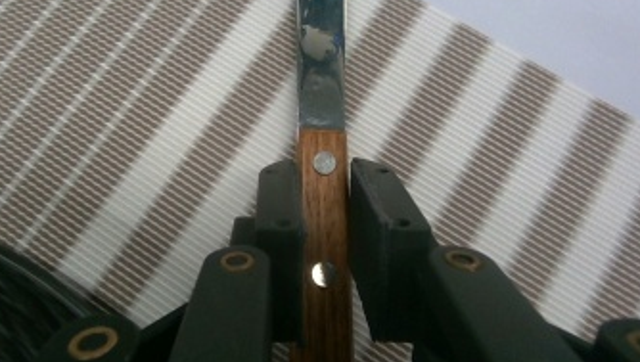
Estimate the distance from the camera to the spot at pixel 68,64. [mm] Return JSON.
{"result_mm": 115}

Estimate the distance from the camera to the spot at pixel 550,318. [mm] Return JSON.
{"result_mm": 113}

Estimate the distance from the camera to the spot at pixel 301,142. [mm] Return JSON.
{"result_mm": 93}

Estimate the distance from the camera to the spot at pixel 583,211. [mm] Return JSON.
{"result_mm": 119}

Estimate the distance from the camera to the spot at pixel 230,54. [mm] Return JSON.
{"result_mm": 119}

